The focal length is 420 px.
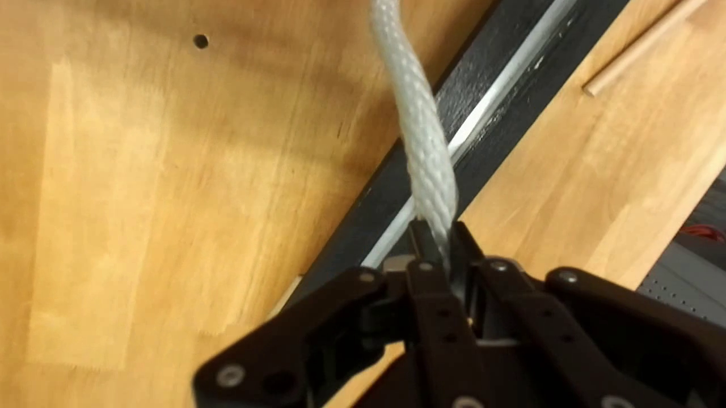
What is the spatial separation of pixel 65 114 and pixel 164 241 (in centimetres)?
11.3

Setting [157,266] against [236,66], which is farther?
[157,266]

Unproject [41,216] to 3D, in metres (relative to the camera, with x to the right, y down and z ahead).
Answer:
(-0.243, 0.007, 0.313)

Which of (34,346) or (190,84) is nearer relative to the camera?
(190,84)

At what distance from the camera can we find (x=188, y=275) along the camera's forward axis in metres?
0.350

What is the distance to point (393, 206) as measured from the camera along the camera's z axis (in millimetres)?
286

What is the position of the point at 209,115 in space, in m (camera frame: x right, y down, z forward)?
(-0.112, -0.066, 0.300)

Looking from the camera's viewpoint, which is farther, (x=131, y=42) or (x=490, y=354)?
(x=131, y=42)

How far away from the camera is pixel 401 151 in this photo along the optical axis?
27.3cm

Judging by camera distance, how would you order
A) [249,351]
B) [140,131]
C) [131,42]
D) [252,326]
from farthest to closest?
[252,326]
[140,131]
[131,42]
[249,351]

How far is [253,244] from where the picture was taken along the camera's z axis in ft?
1.137

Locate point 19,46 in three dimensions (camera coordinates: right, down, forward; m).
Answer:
(-0.221, -0.102, 0.266)

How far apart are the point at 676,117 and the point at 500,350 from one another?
362 mm

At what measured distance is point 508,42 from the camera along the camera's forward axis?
253mm

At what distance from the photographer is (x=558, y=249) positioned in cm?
38.9

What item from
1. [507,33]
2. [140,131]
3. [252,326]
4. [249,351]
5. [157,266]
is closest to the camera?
[249,351]

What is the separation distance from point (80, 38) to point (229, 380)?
283 millimetres

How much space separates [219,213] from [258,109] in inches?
3.57

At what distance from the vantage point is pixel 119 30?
0.270 m

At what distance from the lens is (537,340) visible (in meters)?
0.088

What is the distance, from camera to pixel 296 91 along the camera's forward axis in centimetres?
30.1

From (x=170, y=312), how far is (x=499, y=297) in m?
0.333

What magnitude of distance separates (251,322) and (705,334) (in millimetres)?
344
